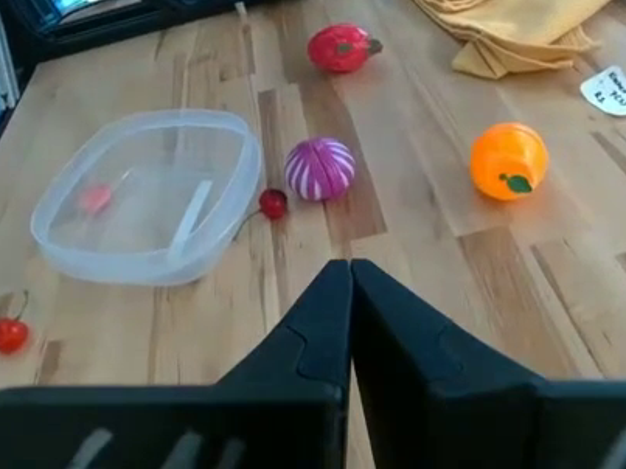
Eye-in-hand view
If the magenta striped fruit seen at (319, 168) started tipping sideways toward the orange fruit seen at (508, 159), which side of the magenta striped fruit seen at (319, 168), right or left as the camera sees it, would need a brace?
right

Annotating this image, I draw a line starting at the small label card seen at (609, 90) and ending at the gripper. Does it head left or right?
left

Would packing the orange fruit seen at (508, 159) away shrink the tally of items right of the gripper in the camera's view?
yes

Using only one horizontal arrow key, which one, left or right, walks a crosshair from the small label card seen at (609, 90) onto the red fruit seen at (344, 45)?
left

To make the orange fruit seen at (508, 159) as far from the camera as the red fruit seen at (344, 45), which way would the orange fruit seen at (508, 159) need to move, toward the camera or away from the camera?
away from the camera

